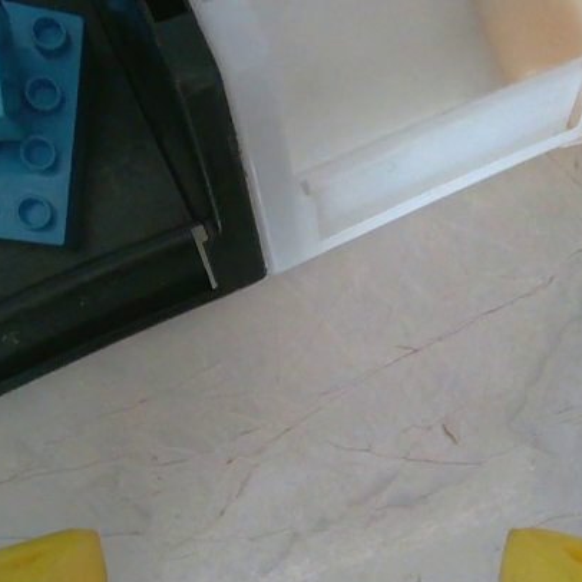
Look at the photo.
Input: If the gripper moved a little to the left in this view, would it get closer to the blue brick at (x=9, y=192)?
1) yes
2) no
Output: 1
Input: If you swept your gaze across the photo from one side edge to the other, which edge, left or right, should you start from to reach the blue brick at (x=9, y=192) as late as possible?
1) left
2) right
Output: 2
